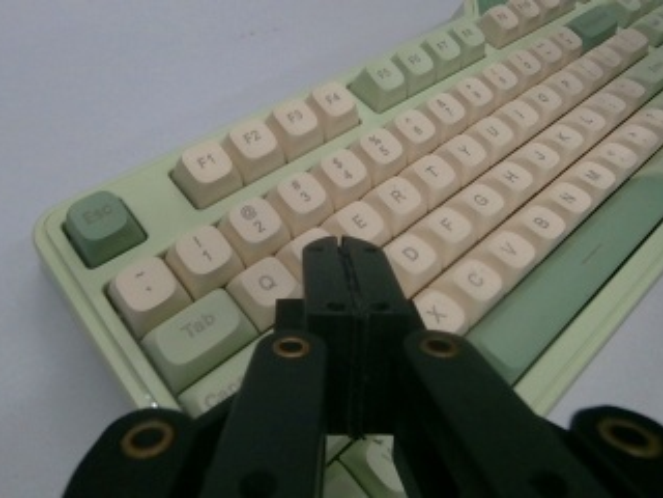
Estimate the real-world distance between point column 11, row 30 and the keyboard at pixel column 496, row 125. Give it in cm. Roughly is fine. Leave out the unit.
26

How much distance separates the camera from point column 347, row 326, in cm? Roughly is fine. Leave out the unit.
8

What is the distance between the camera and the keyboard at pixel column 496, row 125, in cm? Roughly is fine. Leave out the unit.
19

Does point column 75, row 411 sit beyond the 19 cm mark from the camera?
no

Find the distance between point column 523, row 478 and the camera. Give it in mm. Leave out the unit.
49

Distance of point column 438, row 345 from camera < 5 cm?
no

